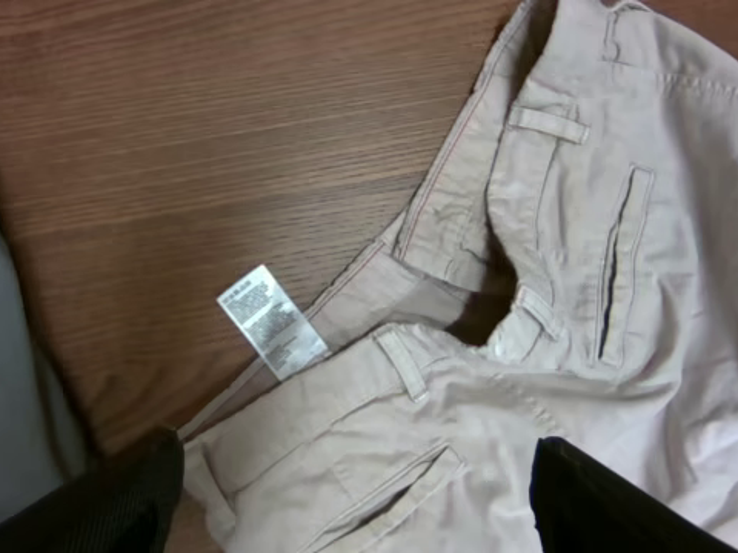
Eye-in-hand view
I need to line up with the white tag. How far sideways in cm? Return JSON. Use signs: + is left.
Answer:
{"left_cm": 5.9}
Quick one: depth of the white tag in cm? Return JSON.
Answer:
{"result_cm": 32.0}
